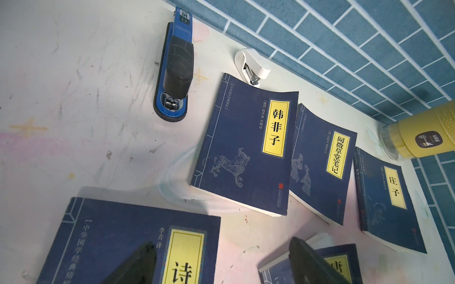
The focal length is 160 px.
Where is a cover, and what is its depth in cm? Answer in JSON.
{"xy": [242, 170], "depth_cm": 21.4}
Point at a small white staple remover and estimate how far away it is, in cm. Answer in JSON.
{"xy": [252, 64], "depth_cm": 26.1}
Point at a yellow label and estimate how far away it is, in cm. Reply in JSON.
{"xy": [340, 142], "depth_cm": 31.2}
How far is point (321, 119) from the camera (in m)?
0.328
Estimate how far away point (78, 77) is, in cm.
17.2
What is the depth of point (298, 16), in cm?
29.9
